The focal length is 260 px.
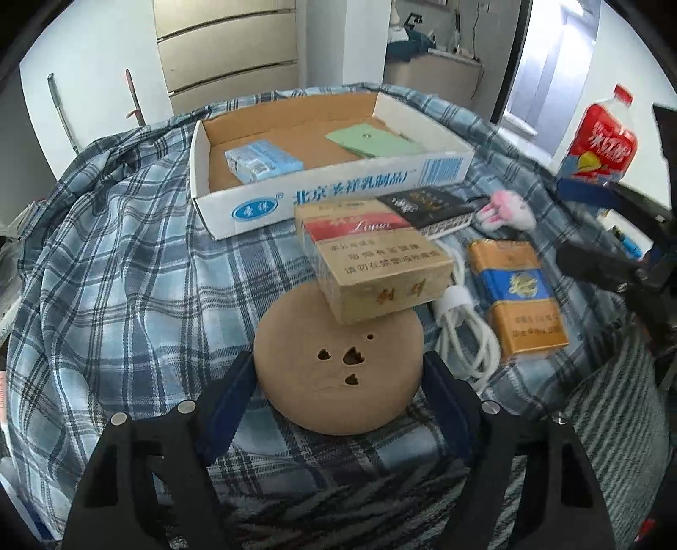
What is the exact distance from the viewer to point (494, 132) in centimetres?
27.6

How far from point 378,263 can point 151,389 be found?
0.463 ft

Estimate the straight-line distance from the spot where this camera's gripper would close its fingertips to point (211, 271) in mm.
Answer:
97

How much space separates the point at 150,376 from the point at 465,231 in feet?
0.799

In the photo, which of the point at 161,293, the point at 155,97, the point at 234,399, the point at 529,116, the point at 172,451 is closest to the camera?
the point at 172,451

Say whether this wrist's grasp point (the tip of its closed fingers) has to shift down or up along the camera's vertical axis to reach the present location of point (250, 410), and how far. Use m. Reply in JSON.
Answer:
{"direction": "down", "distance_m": 0.023}

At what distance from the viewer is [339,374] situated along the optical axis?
0.339 ft

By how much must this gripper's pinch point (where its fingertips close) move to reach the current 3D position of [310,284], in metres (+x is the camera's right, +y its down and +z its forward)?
(-0.014, -0.035, 0.000)

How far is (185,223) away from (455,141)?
260 mm

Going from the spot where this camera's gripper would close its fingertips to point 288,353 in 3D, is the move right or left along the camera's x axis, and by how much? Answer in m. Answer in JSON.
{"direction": "left", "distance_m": 0.021}

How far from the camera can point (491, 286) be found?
0.140m

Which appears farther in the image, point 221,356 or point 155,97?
point 155,97

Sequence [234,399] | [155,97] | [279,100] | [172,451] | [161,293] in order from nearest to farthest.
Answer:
[172,451] < [234,399] < [161,293] < [279,100] < [155,97]

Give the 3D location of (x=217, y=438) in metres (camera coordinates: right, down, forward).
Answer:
(-0.038, 0.048, 0.064)

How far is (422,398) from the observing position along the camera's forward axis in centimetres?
12.1

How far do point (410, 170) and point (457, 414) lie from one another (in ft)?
0.585

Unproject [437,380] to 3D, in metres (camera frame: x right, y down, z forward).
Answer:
(0.039, 0.038, 0.092)

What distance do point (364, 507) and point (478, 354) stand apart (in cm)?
9.8

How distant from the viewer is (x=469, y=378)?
0.406 feet

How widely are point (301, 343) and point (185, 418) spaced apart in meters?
0.060

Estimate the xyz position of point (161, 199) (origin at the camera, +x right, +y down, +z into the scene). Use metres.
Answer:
(-0.175, -0.085, 0.203)

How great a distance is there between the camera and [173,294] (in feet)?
0.482

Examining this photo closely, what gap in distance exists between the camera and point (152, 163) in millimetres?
243

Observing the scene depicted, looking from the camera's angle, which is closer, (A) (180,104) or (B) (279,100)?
(B) (279,100)

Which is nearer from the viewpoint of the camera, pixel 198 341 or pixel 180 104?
pixel 198 341

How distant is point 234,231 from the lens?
6.57 inches

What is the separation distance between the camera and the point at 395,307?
11.5cm
